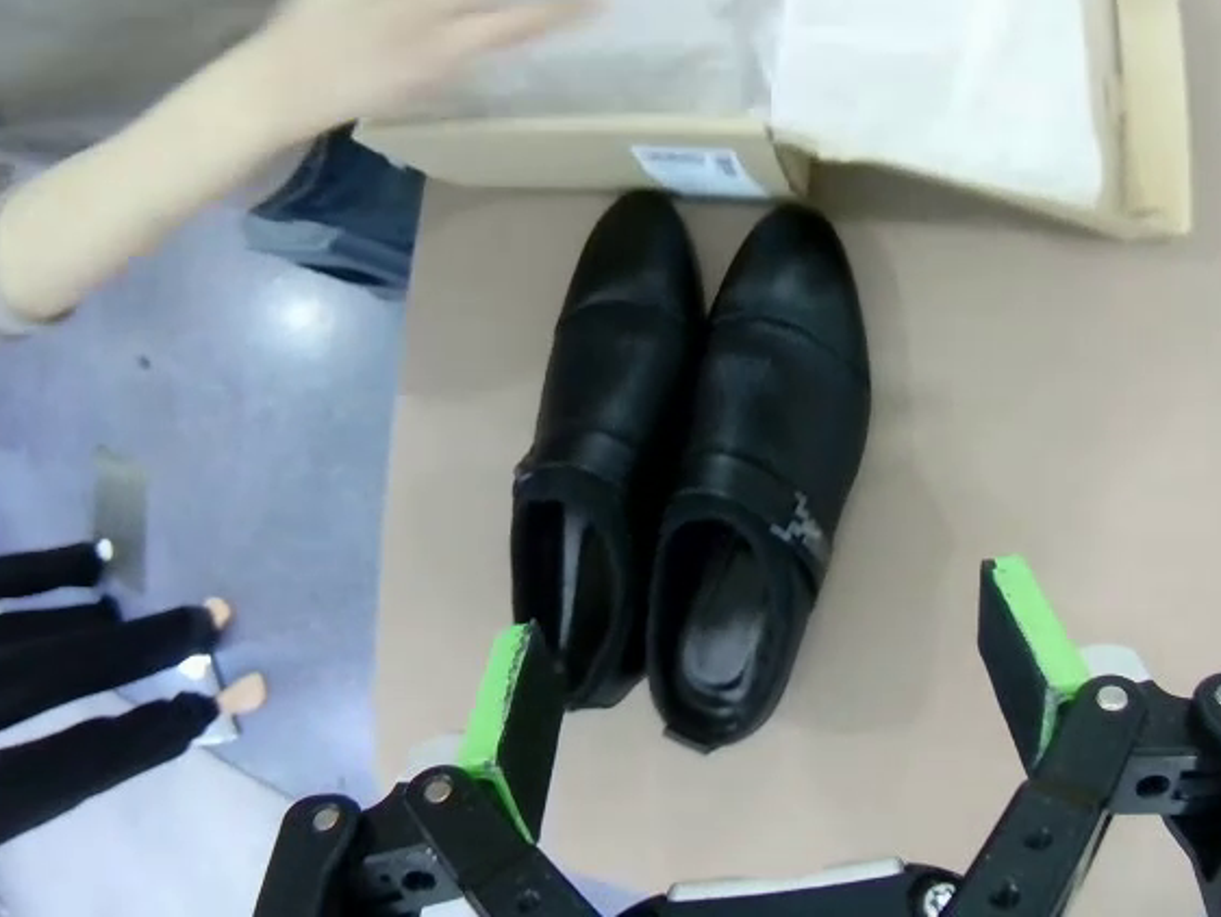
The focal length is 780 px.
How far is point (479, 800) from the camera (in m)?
0.090
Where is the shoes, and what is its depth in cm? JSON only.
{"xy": [694, 468], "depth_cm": 35.1}
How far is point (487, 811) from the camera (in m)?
0.088
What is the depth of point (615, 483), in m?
0.354
